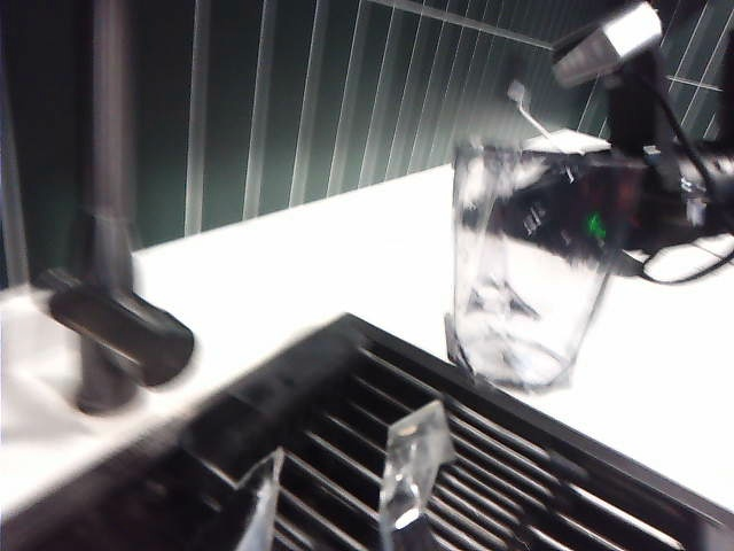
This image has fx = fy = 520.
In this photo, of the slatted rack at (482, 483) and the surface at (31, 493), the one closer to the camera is the surface at (31, 493).
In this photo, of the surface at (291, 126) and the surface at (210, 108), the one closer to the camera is the surface at (210, 108).
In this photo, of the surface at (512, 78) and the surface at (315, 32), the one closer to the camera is the surface at (315, 32).
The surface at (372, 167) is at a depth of 74 cm.
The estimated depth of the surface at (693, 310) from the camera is 76 cm.
